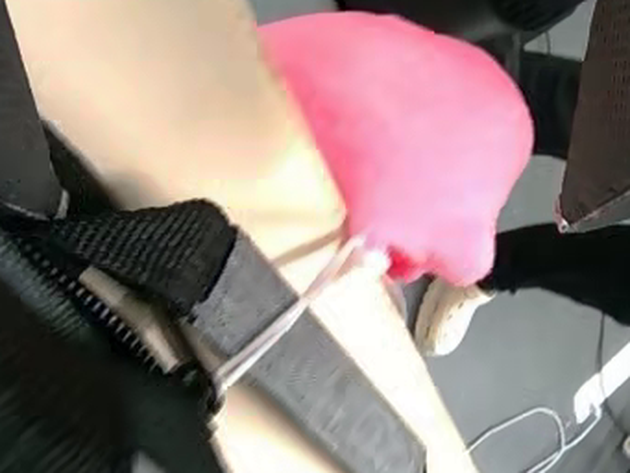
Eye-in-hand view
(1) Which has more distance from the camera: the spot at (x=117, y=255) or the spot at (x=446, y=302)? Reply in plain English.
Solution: That's the spot at (x=446, y=302).
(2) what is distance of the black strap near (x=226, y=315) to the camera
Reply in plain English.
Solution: Looks like 4.7 in.
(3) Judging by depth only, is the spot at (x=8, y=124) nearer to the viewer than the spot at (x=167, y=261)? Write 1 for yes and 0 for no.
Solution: 1
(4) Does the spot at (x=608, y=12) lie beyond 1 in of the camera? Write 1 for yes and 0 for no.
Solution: 1
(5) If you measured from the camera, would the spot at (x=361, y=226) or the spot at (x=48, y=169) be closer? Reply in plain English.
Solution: The spot at (x=48, y=169) is nearer the lens.
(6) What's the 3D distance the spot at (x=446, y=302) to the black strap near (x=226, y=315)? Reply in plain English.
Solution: I get 37.7 in.
